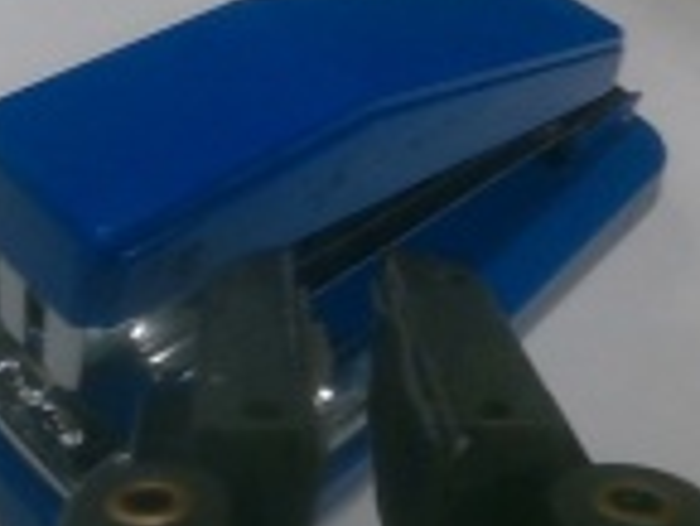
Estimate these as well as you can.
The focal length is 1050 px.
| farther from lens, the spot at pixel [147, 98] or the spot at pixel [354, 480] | The spot at pixel [354, 480]. |
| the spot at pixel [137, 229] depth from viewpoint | 96 mm. |
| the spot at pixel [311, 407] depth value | 78 mm. |
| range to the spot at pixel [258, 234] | 95 mm. |
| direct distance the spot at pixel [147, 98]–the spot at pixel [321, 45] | 25 mm. |
